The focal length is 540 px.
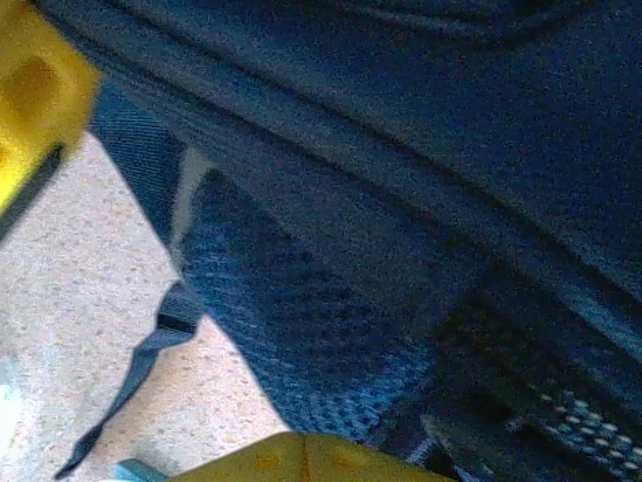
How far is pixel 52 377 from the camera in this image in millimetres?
346

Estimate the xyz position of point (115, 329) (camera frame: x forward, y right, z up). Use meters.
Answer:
(0.313, -0.123, -0.053)

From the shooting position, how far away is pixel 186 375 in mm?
276

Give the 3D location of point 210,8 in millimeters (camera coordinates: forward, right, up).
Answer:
(63, -13, 27)

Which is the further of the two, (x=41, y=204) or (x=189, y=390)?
(x=41, y=204)

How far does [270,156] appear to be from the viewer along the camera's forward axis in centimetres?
6.6

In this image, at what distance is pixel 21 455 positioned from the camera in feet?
1.183

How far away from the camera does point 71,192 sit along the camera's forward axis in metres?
0.349

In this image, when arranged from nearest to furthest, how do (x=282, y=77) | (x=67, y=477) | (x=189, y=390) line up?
(x=282, y=77) → (x=189, y=390) → (x=67, y=477)

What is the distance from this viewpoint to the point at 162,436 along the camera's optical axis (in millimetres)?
282

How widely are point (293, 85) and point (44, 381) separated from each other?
36.2 cm

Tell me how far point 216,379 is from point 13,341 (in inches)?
8.19

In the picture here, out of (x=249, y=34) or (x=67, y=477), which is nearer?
(x=249, y=34)

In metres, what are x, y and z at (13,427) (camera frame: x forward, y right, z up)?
(0.366, -0.220, -0.134)

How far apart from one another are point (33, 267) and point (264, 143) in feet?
1.196

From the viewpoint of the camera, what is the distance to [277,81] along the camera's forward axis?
0.062 m

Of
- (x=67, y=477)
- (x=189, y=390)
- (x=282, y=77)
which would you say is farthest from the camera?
(x=67, y=477)

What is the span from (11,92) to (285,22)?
0.141 ft

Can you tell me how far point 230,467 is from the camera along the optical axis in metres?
0.074

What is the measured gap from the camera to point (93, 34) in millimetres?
69

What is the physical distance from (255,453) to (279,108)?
0.050m

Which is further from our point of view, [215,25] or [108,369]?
[108,369]
